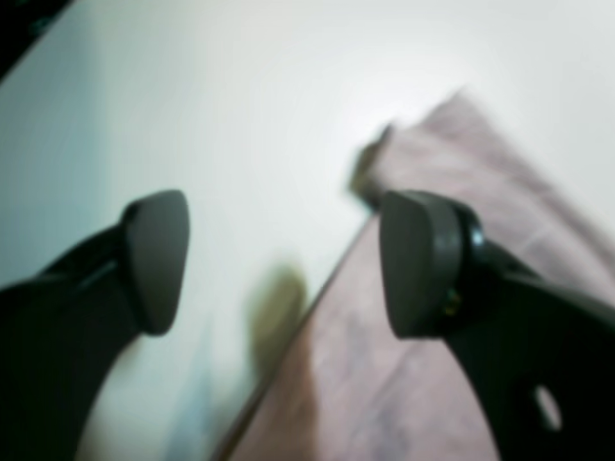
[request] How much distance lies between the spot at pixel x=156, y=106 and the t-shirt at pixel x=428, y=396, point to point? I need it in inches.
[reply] 8.3 inches or so.
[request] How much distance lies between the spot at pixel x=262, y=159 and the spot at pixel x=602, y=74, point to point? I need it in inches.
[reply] 7.9 inches or so.
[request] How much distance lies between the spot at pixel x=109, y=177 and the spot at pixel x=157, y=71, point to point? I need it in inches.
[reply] 2.4 inches or so.
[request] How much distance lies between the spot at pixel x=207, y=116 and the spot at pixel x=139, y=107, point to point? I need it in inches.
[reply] 1.4 inches or so.
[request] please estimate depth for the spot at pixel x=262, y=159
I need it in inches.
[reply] About 7.3 inches from the camera.
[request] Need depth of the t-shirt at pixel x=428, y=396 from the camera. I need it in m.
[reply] The t-shirt at pixel x=428, y=396 sits about 0.184 meters away.
